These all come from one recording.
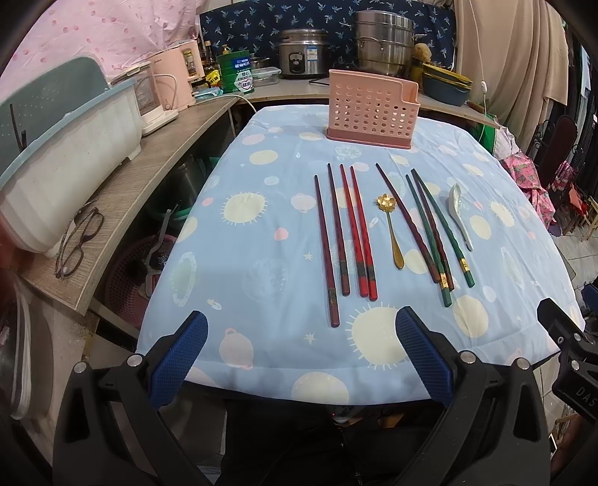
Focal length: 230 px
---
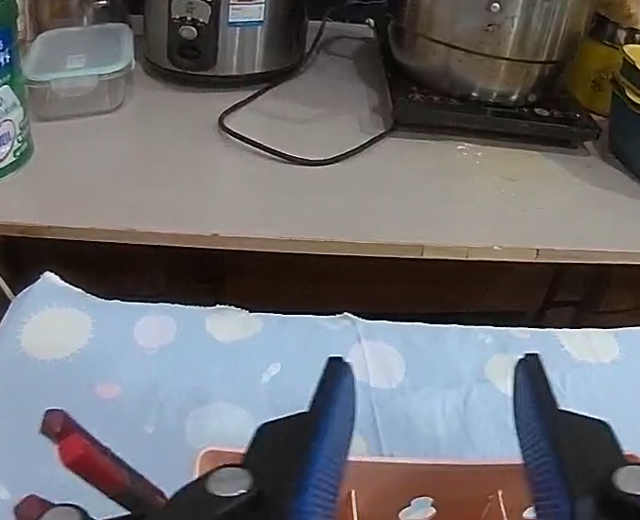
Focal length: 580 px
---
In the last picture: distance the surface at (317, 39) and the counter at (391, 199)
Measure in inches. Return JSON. {"estimate_in": 18.8}
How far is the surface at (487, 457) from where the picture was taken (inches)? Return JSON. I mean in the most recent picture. {"estimate_in": 14.8}
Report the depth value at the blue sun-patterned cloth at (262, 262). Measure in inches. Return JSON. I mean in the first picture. {"estimate_in": 10.0}
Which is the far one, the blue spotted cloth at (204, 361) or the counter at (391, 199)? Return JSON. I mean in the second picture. {"estimate": "counter"}
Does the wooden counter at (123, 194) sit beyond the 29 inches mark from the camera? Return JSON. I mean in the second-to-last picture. {"estimate": false}
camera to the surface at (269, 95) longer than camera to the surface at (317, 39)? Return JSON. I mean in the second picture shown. {"estimate": false}
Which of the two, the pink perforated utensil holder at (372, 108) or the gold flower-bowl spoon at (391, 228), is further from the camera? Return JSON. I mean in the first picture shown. {"estimate": "pink perforated utensil holder"}
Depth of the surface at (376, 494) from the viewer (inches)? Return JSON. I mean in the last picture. {"estimate_in": 9.1}
